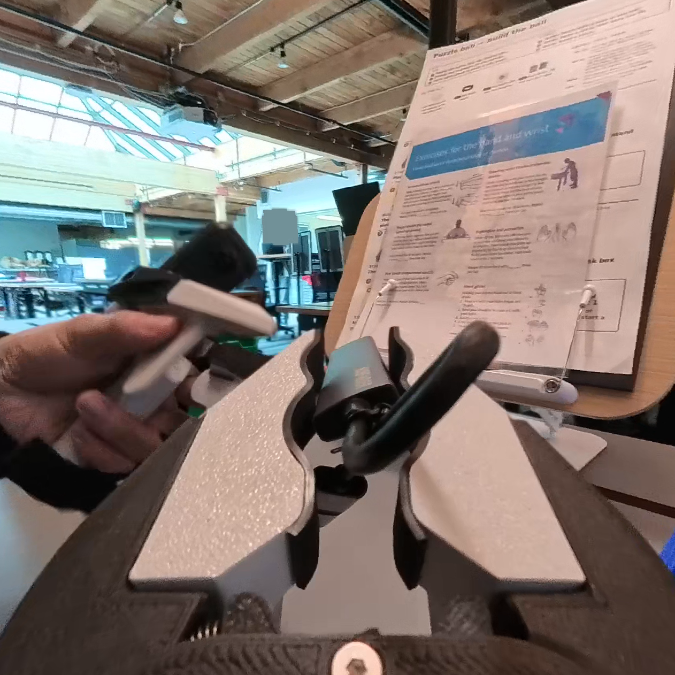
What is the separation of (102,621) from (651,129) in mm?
488

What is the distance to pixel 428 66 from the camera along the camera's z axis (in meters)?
0.601

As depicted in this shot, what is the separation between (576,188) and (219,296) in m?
0.352

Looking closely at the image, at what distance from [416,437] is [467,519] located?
18 millimetres

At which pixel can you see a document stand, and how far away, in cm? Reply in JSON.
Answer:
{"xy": [511, 235], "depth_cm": 41.4}

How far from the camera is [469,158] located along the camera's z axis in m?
0.481

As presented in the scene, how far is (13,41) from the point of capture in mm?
4387

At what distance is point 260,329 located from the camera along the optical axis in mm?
181

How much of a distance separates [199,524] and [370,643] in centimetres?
3.4

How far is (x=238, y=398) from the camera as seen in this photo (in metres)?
0.099

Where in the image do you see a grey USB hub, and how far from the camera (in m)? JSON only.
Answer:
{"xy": [352, 374], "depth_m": 0.119}

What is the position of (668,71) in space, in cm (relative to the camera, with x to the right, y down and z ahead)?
(29.4, -23.1, 39.1)

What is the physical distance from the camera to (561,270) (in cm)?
37.2

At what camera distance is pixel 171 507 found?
0.072 metres

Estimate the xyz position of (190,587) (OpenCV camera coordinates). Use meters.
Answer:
(-0.021, 0.037, 0.060)

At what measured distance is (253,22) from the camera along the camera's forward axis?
453.9 cm
